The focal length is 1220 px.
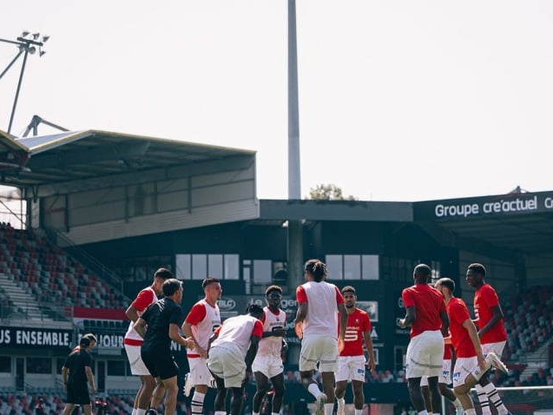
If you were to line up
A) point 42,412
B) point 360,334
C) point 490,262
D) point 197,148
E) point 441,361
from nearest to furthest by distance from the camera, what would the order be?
point 441,361 < point 360,334 < point 42,412 < point 197,148 < point 490,262

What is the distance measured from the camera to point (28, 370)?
4830 cm

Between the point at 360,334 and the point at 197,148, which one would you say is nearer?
the point at 360,334

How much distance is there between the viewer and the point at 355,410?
19931mm

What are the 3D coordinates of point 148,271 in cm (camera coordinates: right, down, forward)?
(-577, 288, 5516)

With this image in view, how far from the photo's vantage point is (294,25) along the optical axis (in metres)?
58.7

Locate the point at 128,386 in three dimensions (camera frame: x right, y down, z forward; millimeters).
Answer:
(-6313, 7625, 51920)

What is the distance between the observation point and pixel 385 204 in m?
53.8

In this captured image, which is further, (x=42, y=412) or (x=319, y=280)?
(x=42, y=412)

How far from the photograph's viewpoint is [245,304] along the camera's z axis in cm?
5304

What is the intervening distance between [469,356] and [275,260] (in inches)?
1495

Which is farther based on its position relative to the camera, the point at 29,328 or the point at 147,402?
the point at 29,328

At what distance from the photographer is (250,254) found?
181 ft

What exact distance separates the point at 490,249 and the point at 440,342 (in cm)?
4416

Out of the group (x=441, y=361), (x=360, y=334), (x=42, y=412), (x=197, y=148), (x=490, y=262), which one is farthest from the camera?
(x=490, y=262)

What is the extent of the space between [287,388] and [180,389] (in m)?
4.60

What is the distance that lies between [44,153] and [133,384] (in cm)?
1055

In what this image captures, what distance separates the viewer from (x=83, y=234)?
58.0 metres

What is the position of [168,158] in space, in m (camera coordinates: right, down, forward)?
(-4.76, -2.17, 53.98)

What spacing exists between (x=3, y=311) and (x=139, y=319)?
99.0 feet

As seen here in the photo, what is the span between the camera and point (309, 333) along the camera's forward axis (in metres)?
18.2

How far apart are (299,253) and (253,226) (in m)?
2.56

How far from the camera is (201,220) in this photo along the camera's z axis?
5439 centimetres
